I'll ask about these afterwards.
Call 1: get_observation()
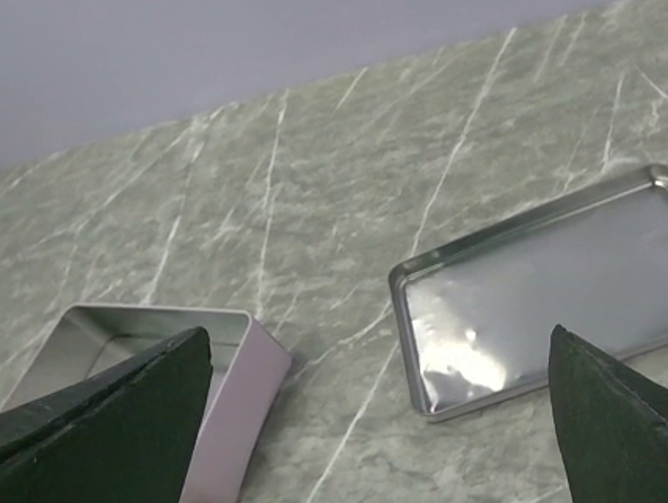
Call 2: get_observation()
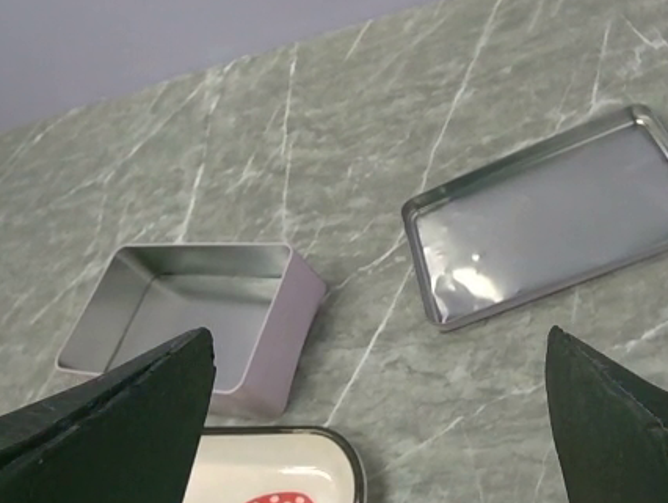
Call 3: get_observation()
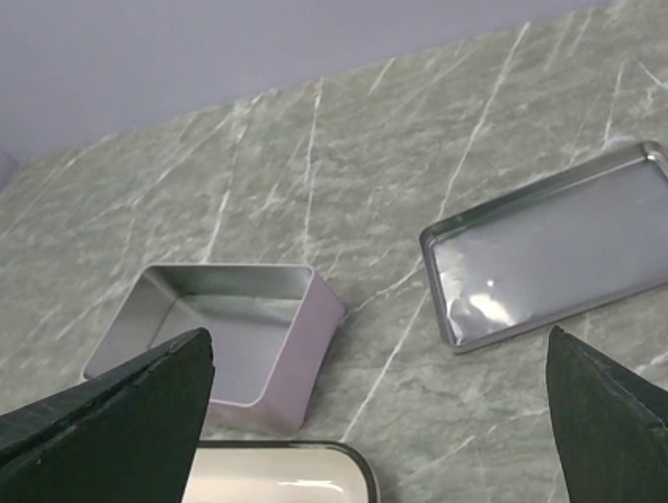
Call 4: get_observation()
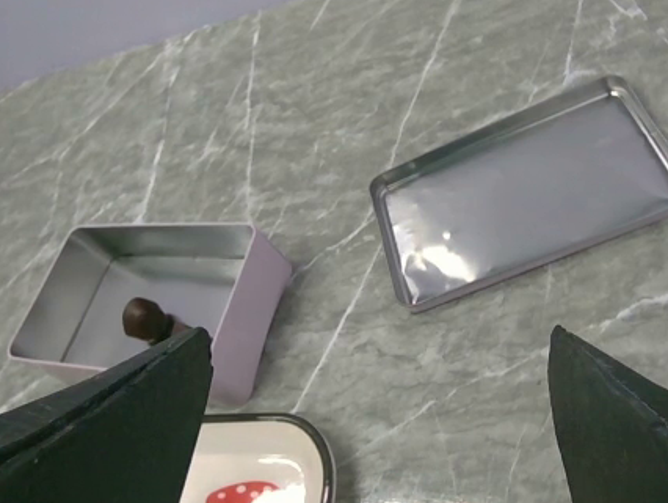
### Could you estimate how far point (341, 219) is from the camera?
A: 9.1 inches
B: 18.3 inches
B

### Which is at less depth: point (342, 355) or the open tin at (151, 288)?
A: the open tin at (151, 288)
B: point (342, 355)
B

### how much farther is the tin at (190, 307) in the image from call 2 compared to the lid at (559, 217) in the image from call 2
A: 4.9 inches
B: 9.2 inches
A

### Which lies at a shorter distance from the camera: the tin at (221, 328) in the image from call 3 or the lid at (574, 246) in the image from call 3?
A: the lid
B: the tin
A

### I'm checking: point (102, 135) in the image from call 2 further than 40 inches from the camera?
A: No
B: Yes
A

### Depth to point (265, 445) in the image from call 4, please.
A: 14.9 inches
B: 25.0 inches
A

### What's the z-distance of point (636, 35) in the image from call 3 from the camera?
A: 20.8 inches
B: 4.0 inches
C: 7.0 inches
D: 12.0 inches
A

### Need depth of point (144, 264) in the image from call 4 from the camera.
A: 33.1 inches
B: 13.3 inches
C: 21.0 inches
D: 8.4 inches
C

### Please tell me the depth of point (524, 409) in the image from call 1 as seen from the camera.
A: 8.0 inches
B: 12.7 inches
B

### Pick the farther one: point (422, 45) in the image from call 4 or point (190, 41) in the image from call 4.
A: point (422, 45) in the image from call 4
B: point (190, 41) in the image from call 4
B

